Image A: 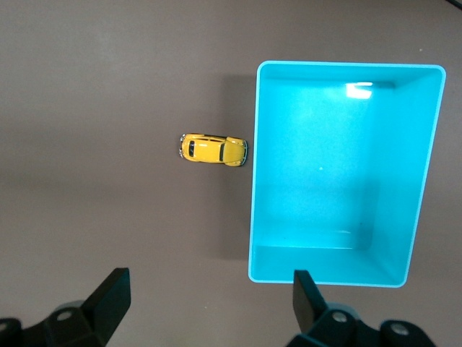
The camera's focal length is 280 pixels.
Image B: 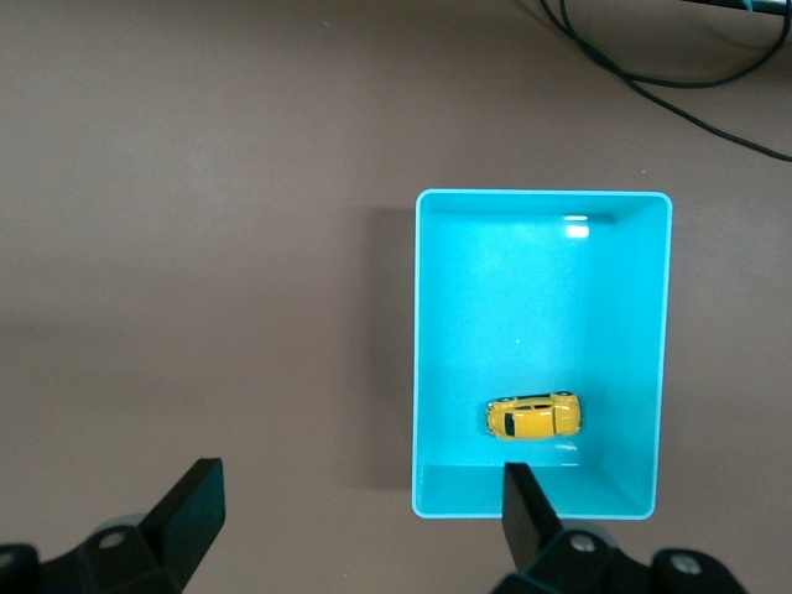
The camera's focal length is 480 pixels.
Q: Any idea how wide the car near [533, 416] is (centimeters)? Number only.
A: 4.9
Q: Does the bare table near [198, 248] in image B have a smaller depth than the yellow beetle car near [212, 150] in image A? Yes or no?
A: No
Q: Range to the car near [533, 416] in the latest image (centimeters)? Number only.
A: 53.4
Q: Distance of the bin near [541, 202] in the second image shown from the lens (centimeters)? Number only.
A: 48.0
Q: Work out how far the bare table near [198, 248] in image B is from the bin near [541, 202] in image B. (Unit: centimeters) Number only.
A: 38.4
